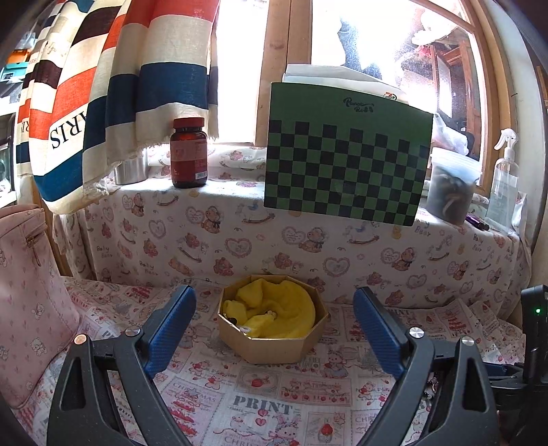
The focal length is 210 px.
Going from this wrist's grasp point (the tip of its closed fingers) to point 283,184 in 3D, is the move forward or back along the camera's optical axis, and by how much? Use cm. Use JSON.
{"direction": "forward", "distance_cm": 8.1}

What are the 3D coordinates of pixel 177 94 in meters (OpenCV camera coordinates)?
(-0.126, -0.178, 0.216)

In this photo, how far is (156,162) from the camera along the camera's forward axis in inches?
13.98

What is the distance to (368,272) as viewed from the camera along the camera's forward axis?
0.265 meters

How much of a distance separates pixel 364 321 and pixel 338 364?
0.488 ft

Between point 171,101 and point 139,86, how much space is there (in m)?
0.053

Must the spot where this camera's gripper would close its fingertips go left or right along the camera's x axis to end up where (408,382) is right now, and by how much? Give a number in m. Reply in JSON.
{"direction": "right", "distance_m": 0.042}

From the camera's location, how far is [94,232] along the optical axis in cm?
30.9

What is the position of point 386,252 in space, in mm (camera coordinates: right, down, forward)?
(150, 30, 246)

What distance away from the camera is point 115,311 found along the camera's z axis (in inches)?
9.19

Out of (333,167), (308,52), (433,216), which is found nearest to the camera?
(333,167)

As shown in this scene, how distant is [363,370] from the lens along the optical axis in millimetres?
179

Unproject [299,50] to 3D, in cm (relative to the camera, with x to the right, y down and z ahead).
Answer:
(5.2, -34.4, 29.7)

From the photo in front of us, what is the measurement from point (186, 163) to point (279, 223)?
0.153 metres

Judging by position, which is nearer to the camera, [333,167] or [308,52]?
[333,167]

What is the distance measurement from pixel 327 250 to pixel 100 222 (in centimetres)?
41.5

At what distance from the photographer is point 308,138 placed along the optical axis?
187 millimetres

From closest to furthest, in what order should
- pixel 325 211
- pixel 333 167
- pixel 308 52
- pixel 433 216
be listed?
pixel 333 167 < pixel 325 211 < pixel 433 216 < pixel 308 52

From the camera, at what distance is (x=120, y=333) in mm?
189

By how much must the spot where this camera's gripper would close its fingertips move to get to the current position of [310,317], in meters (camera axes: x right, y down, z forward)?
(0.042, 0.064, 0.088)

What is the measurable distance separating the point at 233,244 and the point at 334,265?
137 millimetres

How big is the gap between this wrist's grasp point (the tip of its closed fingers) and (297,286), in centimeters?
14.5

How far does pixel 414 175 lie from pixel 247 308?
0.248m

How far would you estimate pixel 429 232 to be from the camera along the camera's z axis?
0.741ft

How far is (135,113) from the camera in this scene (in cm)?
19.8
